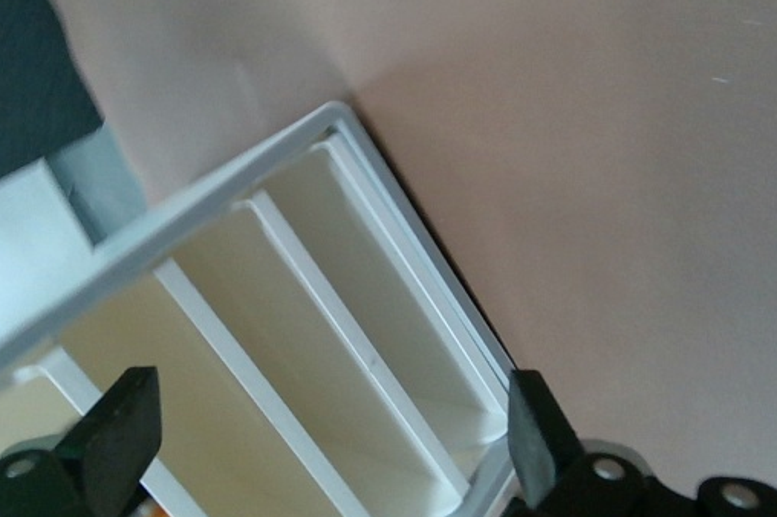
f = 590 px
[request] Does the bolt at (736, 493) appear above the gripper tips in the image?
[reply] No.
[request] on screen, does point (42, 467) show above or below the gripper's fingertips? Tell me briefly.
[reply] In the photo, point (42, 467) is below the gripper's fingertips.
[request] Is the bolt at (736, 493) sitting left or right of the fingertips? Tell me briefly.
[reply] Relative to the gripper, the bolt at (736, 493) is on the right.
